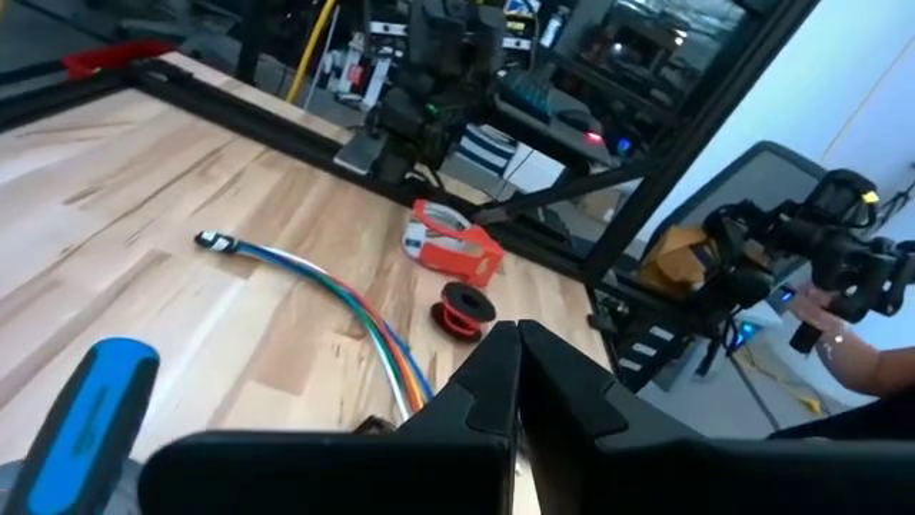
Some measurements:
Side to side, the width of the spool located at <465, 309> is about 5 cm.
The picture puts the spool located at <465, 309> at a depth of 51 cm.
